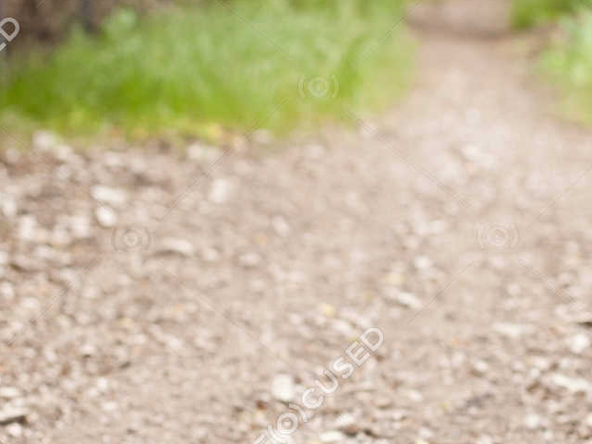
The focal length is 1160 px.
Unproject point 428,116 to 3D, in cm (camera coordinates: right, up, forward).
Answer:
(92, 72, 795)

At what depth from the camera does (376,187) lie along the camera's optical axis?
623cm

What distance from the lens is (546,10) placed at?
12.6m

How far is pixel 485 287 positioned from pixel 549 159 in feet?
7.00

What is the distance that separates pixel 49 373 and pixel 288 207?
199 centimetres

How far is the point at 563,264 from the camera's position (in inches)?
200

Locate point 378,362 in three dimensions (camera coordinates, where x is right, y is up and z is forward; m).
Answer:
(0.30, -0.51, 4.23)

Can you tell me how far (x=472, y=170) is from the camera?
6685 millimetres

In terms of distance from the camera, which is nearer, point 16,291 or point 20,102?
point 16,291

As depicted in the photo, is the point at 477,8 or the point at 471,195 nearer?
the point at 471,195

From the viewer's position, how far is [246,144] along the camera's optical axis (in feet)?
21.7

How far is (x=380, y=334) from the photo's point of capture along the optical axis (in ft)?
14.6

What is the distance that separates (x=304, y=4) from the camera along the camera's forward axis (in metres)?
10.7

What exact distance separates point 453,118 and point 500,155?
105 cm

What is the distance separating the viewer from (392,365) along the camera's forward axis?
13.8 feet

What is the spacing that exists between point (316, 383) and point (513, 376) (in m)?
0.70

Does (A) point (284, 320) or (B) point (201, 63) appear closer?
(A) point (284, 320)

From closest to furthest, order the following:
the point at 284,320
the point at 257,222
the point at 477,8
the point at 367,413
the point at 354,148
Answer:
the point at 367,413 → the point at 284,320 → the point at 257,222 → the point at 354,148 → the point at 477,8

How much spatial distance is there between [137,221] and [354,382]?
169cm

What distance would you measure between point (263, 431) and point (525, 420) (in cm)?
85

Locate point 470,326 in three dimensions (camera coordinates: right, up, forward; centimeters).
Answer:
(69, -41, 453)

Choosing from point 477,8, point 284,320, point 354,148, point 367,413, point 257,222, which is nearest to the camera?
point 367,413

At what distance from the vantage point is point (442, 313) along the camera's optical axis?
15.4 feet
